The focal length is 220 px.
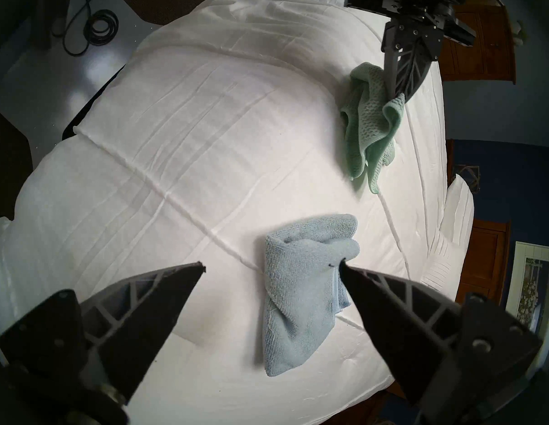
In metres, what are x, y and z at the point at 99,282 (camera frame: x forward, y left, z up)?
(0.167, 0.149, -0.061)

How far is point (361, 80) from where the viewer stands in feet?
0.893

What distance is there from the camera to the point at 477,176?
65.92 inches

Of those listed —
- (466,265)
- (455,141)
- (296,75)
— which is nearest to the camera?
(296,75)

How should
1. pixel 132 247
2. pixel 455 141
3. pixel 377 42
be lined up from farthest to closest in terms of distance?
pixel 455 141, pixel 377 42, pixel 132 247

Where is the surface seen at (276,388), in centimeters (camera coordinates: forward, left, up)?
(25.5, -0.4, -22.3)

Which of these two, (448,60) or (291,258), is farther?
(448,60)

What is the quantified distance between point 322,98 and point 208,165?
0.522ft

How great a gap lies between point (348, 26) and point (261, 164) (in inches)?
11.74

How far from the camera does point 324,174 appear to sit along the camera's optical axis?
261mm

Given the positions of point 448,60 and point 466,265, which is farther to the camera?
point 466,265

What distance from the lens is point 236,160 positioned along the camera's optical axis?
0.210 meters

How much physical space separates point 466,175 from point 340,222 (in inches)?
86.52

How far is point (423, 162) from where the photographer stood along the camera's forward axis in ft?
2.005

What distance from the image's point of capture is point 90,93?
1.774 feet

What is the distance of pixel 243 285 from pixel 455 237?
4.902ft

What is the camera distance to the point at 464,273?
5.199ft

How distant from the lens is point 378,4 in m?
0.168

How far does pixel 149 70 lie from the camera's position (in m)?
0.293

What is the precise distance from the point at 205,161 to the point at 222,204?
0.046 metres

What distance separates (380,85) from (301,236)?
194mm

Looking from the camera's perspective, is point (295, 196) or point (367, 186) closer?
point (295, 196)

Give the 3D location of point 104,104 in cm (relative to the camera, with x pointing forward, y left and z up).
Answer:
(27.5, 24.7, 15.7)
